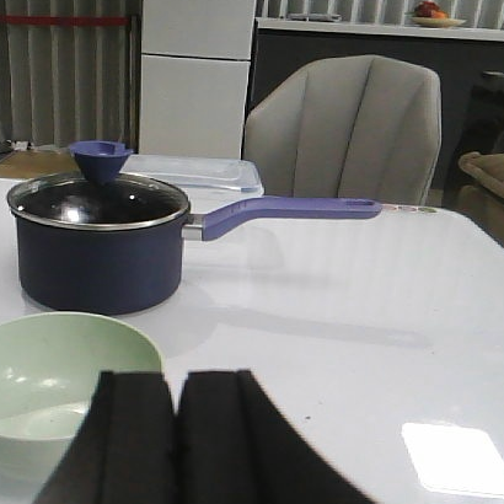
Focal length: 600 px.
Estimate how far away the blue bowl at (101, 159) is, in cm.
56.3
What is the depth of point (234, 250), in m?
0.711
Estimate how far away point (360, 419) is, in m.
0.428
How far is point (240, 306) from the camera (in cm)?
58.0
